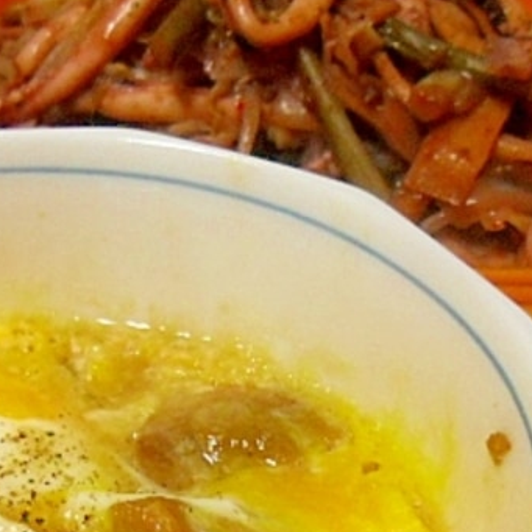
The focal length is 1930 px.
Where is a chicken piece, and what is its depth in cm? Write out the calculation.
Location: (228, 434)
Edge pixels: (136, 448), (337, 426)
Size in the image = √((337 - 136)² + (448 - 426)²) = 202 px
Real size ≈ 2.9 cm
Distance = focal length × real size / size in the image = 1930 × 2.9 / 202 = 27.7 cm
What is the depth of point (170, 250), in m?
0.289
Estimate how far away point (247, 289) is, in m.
0.288
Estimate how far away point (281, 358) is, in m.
0.291
